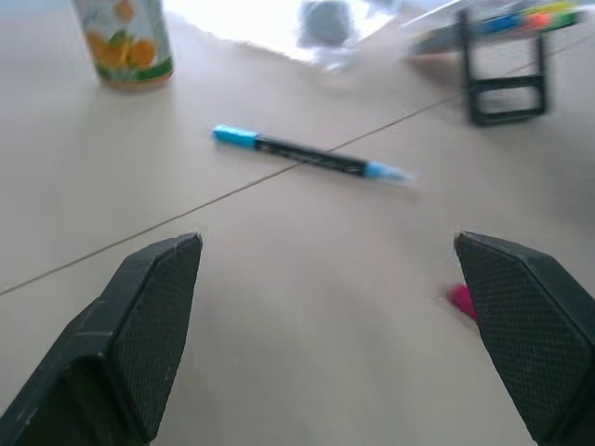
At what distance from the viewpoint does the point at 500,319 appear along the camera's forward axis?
7.9 cm

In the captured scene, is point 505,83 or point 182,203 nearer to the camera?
point 182,203

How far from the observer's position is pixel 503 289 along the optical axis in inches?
3.07

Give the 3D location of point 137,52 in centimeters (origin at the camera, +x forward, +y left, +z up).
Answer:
(28.3, 12.8, 13.6)

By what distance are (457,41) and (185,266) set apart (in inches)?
12.73

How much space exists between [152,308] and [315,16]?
39.7 centimetres

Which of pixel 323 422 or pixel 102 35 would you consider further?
pixel 102 35

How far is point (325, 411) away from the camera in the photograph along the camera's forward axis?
5.49 inches

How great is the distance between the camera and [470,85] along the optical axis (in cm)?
30.2

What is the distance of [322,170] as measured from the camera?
25.0 centimetres

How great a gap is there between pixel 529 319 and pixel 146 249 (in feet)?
0.261

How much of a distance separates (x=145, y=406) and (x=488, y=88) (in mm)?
343

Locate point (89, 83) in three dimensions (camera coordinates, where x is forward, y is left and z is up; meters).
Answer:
(0.315, 0.184, 0.125)

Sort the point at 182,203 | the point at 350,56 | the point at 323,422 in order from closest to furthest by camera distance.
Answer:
the point at 323,422 → the point at 182,203 → the point at 350,56

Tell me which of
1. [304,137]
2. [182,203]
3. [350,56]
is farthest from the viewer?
[350,56]

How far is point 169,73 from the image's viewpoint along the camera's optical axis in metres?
0.317

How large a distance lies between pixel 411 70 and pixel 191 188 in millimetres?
274

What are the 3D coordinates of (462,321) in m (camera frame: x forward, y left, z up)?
(0.173, -0.079, -0.046)

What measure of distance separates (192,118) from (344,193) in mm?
139

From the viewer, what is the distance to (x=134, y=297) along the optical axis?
0.208 ft

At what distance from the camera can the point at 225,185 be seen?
0.232m

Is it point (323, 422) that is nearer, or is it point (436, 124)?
point (323, 422)

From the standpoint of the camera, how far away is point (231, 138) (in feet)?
0.858
